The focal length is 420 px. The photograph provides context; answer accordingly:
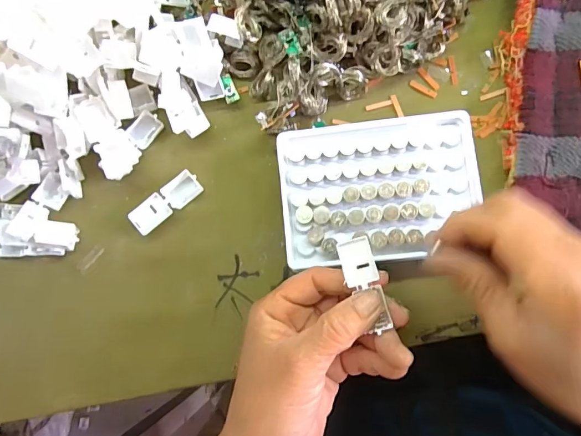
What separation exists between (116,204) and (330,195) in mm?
168

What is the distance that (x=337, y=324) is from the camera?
0.744ft

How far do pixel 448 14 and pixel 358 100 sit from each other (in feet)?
0.289

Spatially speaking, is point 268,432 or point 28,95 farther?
point 28,95

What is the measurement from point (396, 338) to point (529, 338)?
6.6 cm

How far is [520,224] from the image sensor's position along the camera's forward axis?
183mm

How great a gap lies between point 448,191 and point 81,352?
0.939ft

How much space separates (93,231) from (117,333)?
80 millimetres

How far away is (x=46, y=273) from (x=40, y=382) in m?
0.080

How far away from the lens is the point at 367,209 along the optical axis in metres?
0.275

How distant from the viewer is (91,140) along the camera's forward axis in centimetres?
30.2

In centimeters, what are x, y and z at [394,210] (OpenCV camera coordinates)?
(6.8, -0.5, 27.3)

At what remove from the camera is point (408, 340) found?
0.290m

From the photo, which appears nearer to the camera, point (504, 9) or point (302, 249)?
point (302, 249)

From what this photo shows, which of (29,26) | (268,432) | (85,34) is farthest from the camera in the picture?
(85,34)

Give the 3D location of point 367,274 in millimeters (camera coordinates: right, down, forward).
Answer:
(45, 34, 248)

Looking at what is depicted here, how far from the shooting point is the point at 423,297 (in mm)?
293

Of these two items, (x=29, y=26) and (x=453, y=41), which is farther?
(x=453, y=41)

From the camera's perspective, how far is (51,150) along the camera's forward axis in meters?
0.316

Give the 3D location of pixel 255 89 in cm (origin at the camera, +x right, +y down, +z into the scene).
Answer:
(-2.7, -9.9, 32.5)

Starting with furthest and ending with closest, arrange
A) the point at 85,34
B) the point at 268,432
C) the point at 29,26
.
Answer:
the point at 85,34, the point at 29,26, the point at 268,432

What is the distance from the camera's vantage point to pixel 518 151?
0.288 meters

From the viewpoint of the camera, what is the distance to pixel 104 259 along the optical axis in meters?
0.319
